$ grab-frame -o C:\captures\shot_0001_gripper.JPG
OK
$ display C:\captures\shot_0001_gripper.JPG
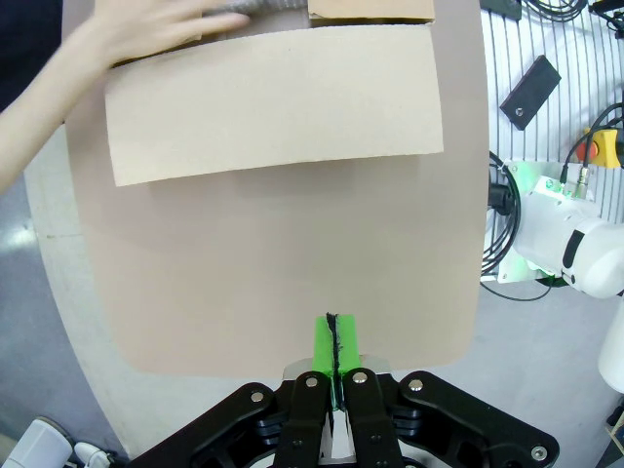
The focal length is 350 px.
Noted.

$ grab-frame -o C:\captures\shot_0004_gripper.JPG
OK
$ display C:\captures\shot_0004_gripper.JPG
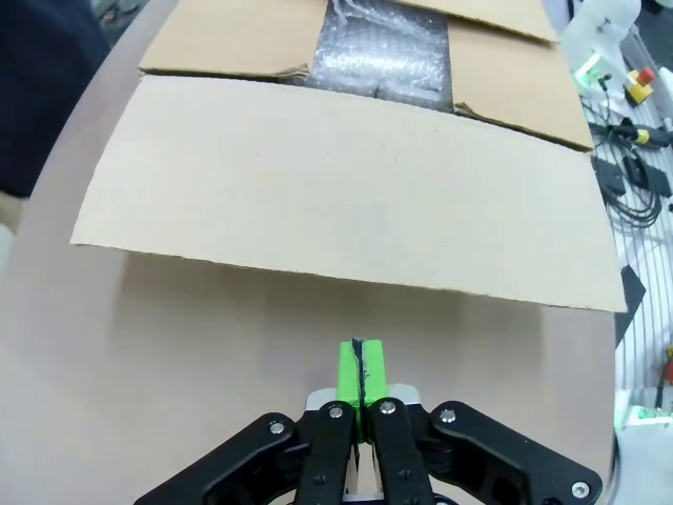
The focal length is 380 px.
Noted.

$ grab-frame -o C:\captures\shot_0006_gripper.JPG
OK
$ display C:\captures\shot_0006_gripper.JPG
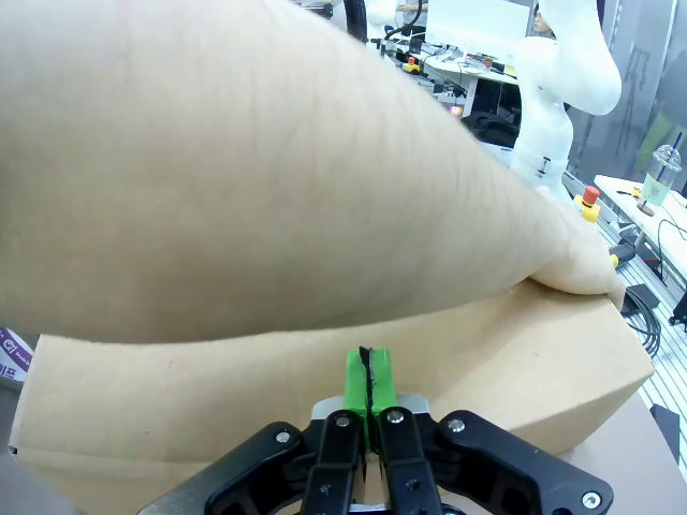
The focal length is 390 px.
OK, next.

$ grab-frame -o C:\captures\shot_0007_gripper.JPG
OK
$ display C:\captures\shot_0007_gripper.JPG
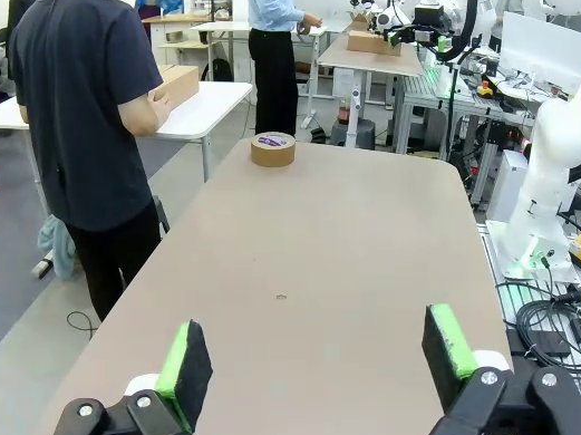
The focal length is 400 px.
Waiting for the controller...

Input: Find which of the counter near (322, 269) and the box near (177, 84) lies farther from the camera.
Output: Probably the box.
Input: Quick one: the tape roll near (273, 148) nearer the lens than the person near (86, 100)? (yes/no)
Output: No.
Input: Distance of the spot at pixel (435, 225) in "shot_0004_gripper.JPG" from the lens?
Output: Roughly 0.197 m from the viewpoint.
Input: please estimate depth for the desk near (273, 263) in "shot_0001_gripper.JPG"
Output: Roughly 0.478 m.
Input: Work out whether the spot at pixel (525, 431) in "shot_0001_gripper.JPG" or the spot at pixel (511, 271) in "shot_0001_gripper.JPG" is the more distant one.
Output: It would be the spot at pixel (511, 271) in "shot_0001_gripper.JPG".
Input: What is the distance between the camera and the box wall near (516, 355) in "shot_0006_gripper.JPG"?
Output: The box wall near (516, 355) in "shot_0006_gripper.JPG" sits about 0.187 m away.
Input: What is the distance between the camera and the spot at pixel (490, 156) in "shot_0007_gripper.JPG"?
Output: Estimated at 2.217 m.
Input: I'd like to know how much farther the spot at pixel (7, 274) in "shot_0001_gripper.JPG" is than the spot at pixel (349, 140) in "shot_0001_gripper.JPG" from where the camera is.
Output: The spot at pixel (7, 274) in "shot_0001_gripper.JPG" sits 1.188 m further back.
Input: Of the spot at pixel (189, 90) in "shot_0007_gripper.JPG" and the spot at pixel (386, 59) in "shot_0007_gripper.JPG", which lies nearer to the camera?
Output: Should be the spot at pixel (189, 90) in "shot_0007_gripper.JPG".
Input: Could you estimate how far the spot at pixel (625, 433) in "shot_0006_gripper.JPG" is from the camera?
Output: Roughly 0.250 m.
